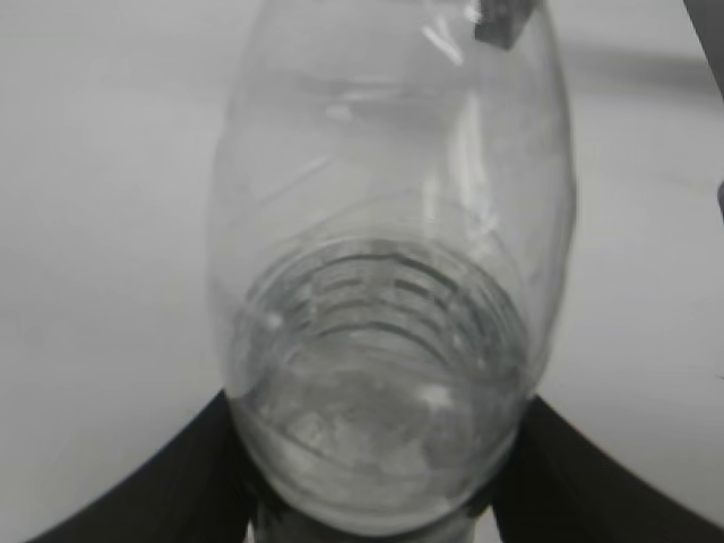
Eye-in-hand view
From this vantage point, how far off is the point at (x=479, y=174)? 11.1 inches.
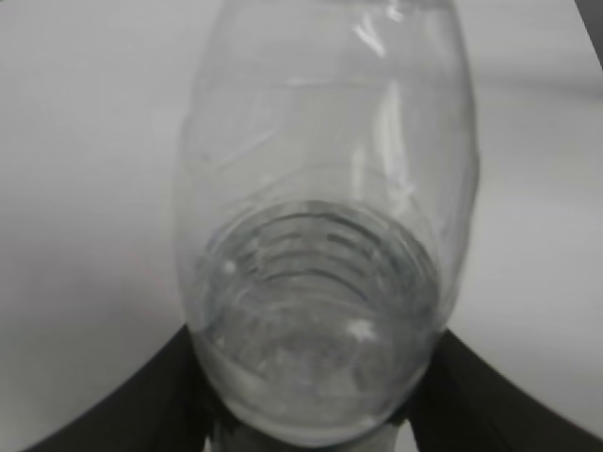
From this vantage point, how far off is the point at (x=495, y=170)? 10.7 inches.
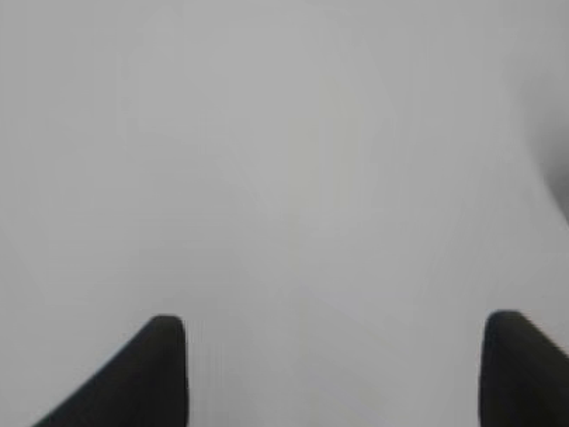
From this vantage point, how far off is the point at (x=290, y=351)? 15.1 inches.
